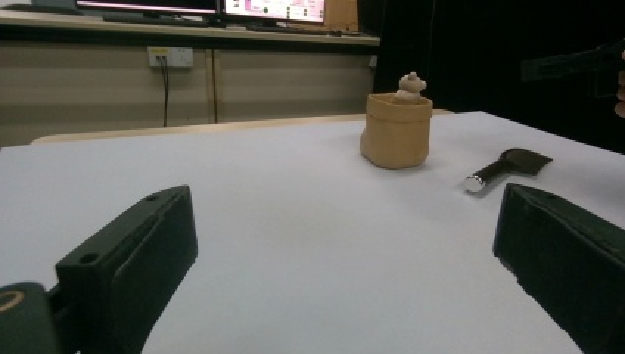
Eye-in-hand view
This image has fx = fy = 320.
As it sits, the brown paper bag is 8 centimetres tall.
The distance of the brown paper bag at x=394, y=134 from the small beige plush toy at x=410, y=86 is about 7 centimetres.
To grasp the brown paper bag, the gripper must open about 8 centimetres.
